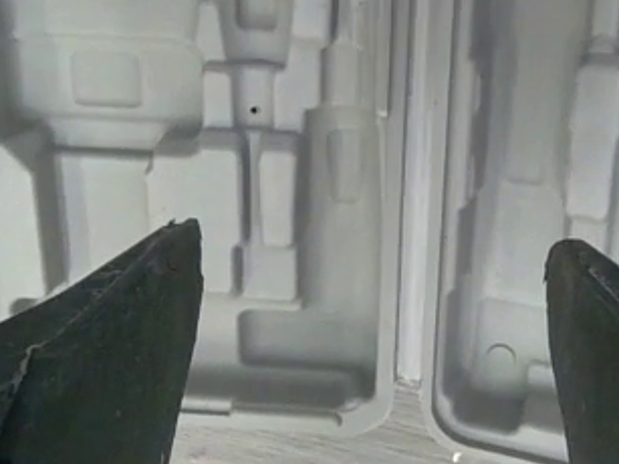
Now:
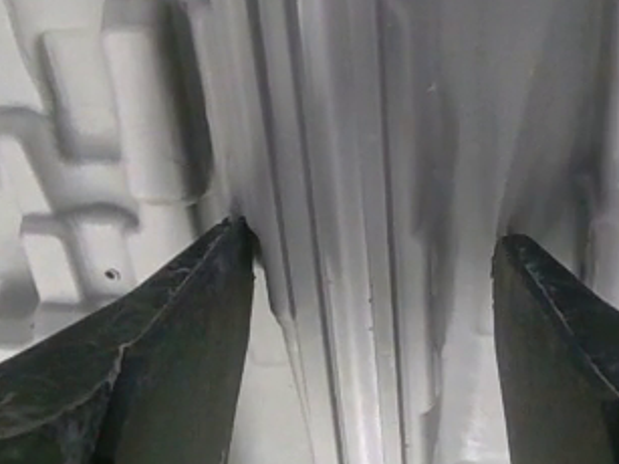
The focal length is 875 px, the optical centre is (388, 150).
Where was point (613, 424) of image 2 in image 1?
on the gripper
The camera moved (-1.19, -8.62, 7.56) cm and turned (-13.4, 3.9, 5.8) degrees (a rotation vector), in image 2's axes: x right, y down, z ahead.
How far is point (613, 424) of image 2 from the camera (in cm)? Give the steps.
Match in image 1: it moves with the camera, so can't triangulate
Depth ≈ 7.1 cm
